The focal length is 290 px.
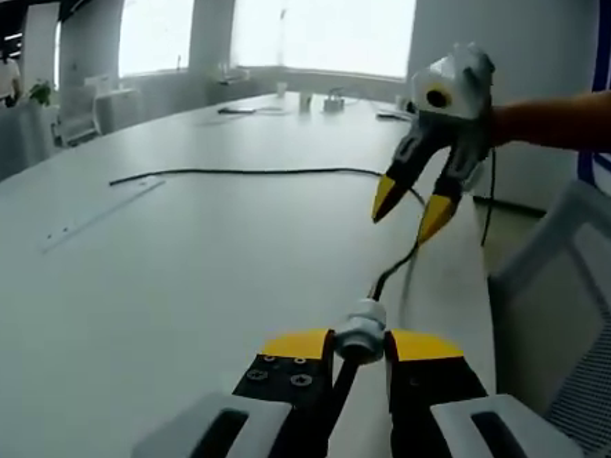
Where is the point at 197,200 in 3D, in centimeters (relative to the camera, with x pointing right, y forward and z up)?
(-18.6, 47.6, 4.4)

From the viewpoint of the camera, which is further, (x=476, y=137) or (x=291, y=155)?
(x=291, y=155)

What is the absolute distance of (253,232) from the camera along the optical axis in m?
0.400

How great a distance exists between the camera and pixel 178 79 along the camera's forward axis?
213.0 cm

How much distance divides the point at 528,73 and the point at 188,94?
9.492 ft

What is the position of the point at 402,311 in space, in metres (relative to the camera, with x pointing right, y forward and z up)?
(0.095, 0.278, -0.086)

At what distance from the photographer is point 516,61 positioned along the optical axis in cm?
152.7

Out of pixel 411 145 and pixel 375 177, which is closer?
pixel 411 145

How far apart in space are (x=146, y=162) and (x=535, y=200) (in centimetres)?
284.3

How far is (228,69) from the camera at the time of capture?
256.7cm

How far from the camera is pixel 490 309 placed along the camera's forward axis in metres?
0.266

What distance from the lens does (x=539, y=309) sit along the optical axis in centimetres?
21.9

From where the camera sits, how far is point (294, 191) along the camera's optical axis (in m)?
0.519

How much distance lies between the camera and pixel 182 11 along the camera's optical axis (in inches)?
99.96

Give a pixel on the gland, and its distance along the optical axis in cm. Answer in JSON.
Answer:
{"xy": [360, 327], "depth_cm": 11.7}

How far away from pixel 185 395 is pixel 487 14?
2596mm

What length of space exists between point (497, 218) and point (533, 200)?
0.441m

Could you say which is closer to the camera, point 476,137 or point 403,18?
point 476,137
